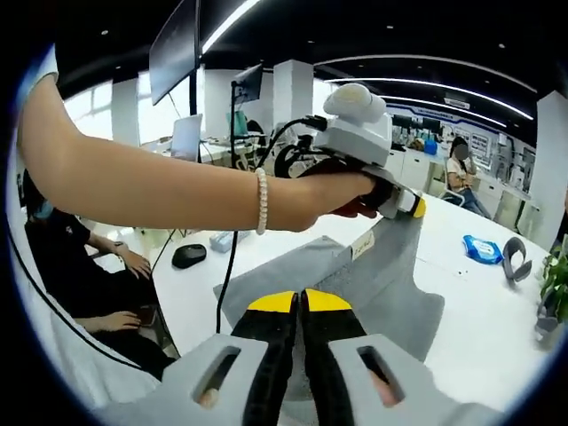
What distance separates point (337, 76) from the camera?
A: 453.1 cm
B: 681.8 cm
A: 453.1 cm

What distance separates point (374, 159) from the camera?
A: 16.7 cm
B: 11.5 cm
A: 16.7 cm

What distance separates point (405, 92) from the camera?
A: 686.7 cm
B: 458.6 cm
B: 458.6 cm

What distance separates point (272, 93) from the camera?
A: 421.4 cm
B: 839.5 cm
A: 421.4 cm

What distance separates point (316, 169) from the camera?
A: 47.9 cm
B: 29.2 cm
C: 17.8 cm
C: 17.8 cm

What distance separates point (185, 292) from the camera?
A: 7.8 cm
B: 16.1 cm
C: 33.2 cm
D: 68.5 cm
C: 33.2 cm

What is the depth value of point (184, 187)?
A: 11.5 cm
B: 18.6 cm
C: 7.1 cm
A: 11.5 cm

